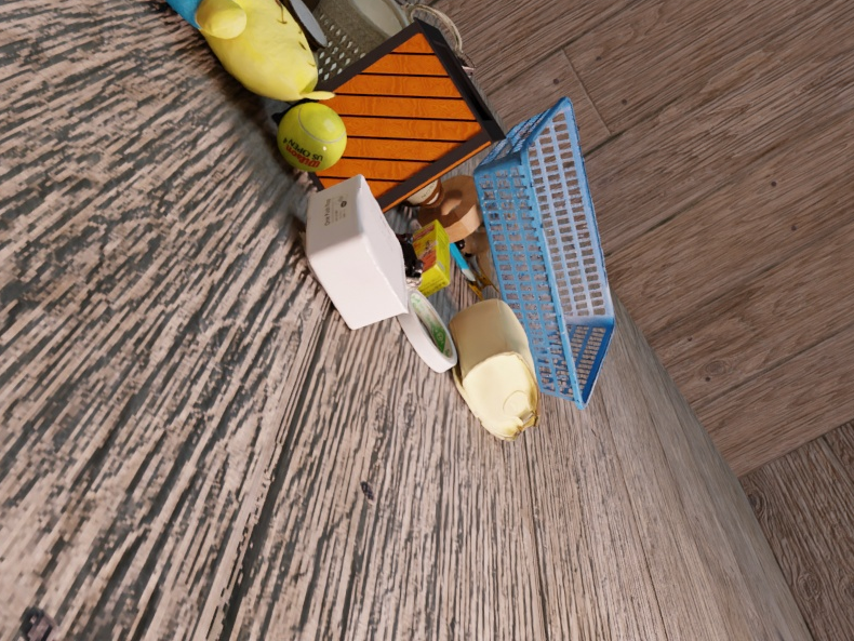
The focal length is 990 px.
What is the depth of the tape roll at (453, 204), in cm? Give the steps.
Edge pixels: (456, 175), (456, 241)
Actual size: about 8.6 cm
Size in the image = 241 - 175 = 66 px
Distance = focal length * actual size / size in the image = 990 * 8.6 / 66 = 129.0 cm
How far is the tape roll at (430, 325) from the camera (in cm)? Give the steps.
Edge pixels: (409, 291), (456, 364)
Actual size: about 8.8 cm
Size in the image = sqrt((456 - 409)^2 + (364 - 291)^2) = 87 px
Distance = focal length * actual size / size in the image = 990 * 8.8 / 87 = 100.1 cm
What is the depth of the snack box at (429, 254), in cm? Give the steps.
Edge pixels: (429, 223), (438, 291)
Actual size: about 8.0 cm
Size in the image = sqrt((438 - 429)^2 + (291 - 223)^2) = 69 px
Distance = focal length * actual size / size in the image = 990 * 8.0 / 69 = 114.8 cm
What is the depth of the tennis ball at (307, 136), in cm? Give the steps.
Edge pixels: (276, 136), (347, 136)
Actual size: about 6.7 cm
Size in the image = 347 - 276 = 71 px
Distance = focal length * actual size / size in the image = 990 * 6.7 / 71 = 93.4 cm
